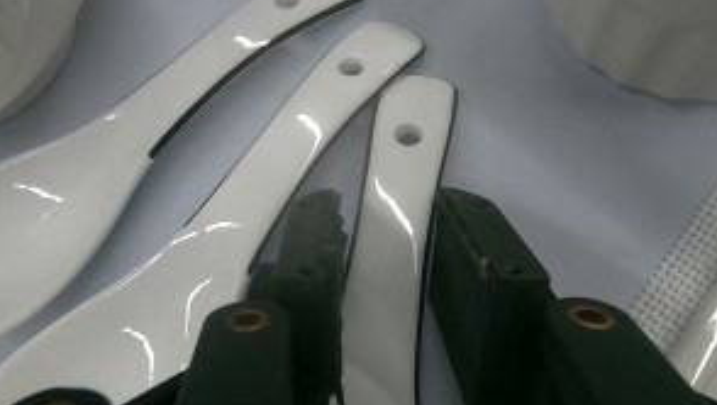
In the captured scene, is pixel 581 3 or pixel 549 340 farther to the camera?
pixel 581 3

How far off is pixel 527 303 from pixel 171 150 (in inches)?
3.66

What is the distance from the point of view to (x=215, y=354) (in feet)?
0.197

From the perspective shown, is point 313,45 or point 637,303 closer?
point 637,303

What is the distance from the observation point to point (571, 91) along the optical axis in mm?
121

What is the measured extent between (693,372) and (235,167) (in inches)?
3.81

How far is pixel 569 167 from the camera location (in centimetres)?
11.6

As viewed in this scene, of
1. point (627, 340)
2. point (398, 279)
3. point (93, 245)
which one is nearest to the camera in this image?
point (627, 340)

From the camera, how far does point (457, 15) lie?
0.131 m

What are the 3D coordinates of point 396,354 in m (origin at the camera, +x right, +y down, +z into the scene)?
(0.006, 0.026, 0.090)

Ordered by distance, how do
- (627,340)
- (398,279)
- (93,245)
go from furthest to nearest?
1. (93,245)
2. (398,279)
3. (627,340)

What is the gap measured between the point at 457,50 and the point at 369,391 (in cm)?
8.1

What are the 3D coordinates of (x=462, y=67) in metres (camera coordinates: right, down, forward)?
(0.024, -0.032, 0.126)

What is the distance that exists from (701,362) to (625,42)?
0.201 ft

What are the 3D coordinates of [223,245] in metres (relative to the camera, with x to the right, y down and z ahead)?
(-0.028, 0.009, 0.108)

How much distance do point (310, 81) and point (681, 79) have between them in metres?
0.075

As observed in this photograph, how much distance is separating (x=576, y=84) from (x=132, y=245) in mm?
109

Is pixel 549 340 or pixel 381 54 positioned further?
pixel 381 54

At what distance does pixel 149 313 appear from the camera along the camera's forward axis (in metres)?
0.107

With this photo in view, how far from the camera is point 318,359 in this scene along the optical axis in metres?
0.071

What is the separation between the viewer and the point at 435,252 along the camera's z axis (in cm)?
9.0

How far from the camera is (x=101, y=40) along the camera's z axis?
145 millimetres

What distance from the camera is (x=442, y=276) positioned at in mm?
86
